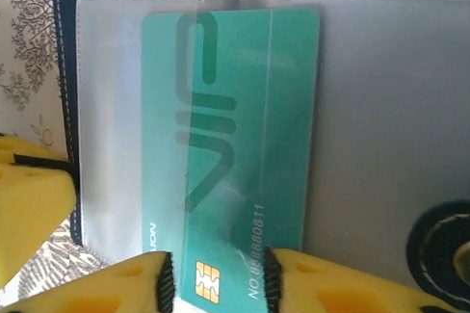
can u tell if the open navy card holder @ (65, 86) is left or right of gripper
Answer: Left
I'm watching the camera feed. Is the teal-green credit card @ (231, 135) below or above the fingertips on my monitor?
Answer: Above
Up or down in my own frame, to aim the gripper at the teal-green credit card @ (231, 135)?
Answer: Up
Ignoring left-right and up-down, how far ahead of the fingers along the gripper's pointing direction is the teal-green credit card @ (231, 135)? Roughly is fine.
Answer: 0.02 meters
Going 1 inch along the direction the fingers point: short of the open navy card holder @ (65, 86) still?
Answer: Yes
